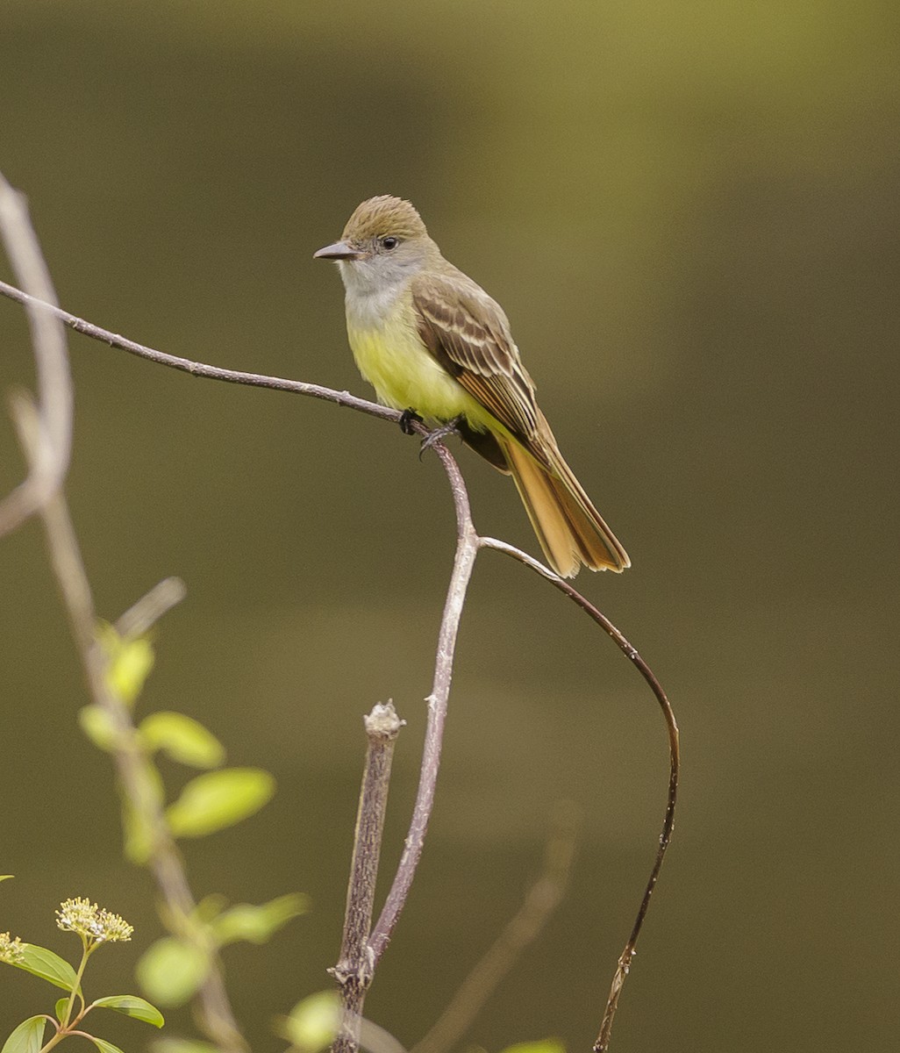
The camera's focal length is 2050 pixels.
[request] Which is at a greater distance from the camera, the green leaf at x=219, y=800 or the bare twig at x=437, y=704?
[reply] bare twig
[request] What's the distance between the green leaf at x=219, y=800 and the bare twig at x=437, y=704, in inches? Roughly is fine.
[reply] 7
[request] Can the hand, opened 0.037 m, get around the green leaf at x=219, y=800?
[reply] Yes
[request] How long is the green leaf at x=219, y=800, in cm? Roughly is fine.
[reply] 4
